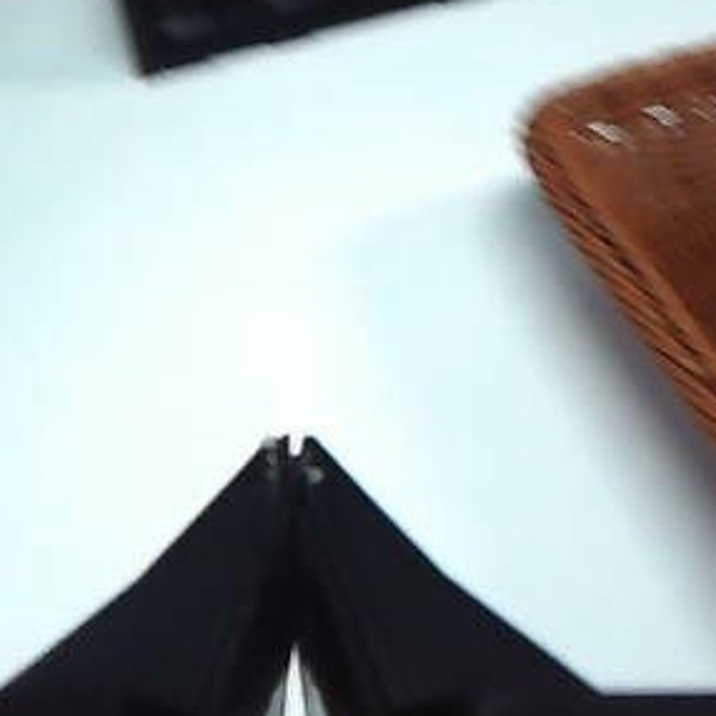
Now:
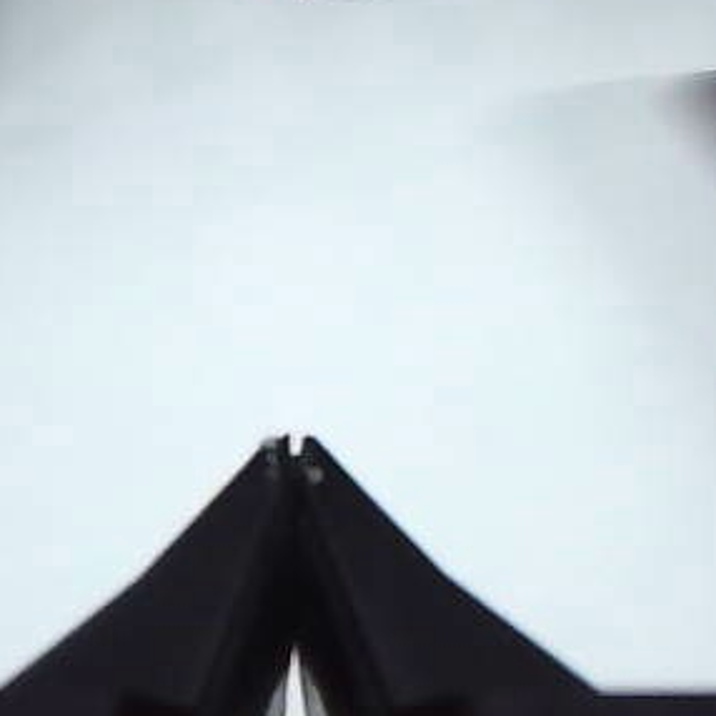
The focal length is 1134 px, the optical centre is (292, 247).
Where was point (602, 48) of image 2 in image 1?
[417, 143]
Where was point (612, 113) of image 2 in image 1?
[427, 239]
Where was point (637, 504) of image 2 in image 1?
out of view
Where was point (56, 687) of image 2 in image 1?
on the gripper
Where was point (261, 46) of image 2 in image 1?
[96, 163]
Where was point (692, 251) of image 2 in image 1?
[495, 424]
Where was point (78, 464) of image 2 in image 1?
out of view
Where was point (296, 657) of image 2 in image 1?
on the gripper
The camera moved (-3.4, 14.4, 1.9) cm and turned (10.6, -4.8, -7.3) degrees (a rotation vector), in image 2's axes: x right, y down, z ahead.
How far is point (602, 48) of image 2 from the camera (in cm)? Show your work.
In image 1: (417, 143)
Lens distortion: small
Corrected for the turn = (417, 143) rotated by (-10.6, 4.8, 7.3) degrees = (514, 376)
Parallax in y = 376 − 48 = 328 px
Pixels from centre = 376 − 247 = 129 px
Depth = (focal length × move down − pixels from centre × move ahead) / parallax = (1134 × 14.4 − 129 × 1.9) / 328 = (16329.6 − 245.1) / 328 = 16084.5 / 328 = 49.0 cm
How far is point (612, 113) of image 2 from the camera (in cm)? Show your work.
In image 1: (427, 239)
Lens distortion: small
Corrected for the turn = (427, 239) rotated by (-10.6, 4.8, 7.3) degrees = (514, 476)
Parallax in y = 476 − 113 = 363 px
Pixels from centre = 476 − 247 = 229 px
Depth = (focal length × move down − pixels from centre × move ahead) / parallax = (1134 × 14.4 − 229 × 1.9) / 363 = (16329.6 − 435.1) / 363 = 15894.5 / 363 = 43.8 cm
